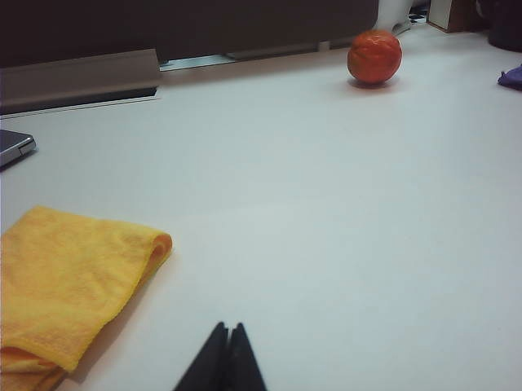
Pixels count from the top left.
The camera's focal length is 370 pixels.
Aligning the TCP with the yellow rag requires a shift to the left.
For the fingertips to be even with the yellow rag, the arm must advance 147 millimeters.
